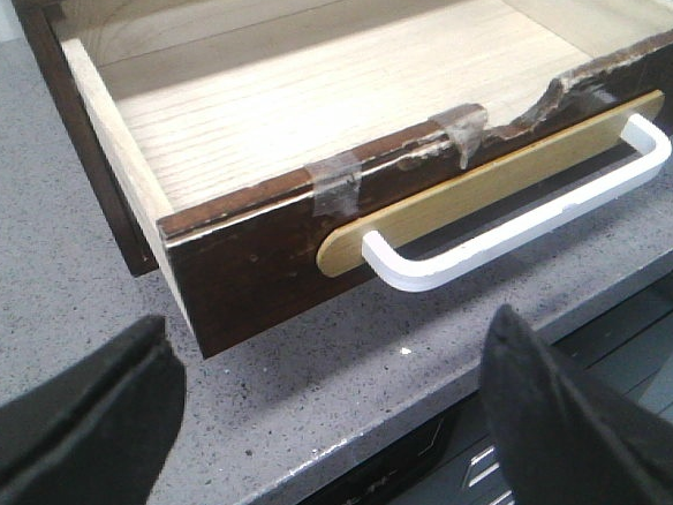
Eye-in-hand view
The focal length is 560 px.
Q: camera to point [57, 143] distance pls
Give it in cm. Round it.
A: 53 cm
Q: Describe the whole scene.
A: An open, empty drawer with a pale wooden interior and a worn dark brown front sits above a speckled grey surface. Its front has a white handle mounted on a light wooden strip, and pieces of clear tape cover parts of its chipped edge. Two dark gripper fingers reach in from the bottom of the view.
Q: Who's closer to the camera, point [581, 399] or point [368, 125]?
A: Point [581, 399]
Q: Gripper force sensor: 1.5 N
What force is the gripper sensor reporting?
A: The gripper force sensor is reporting 1.5 N.
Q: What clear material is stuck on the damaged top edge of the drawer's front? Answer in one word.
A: Tape
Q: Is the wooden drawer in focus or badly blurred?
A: Mostly in focus
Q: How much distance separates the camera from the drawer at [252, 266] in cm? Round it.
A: 22 cm
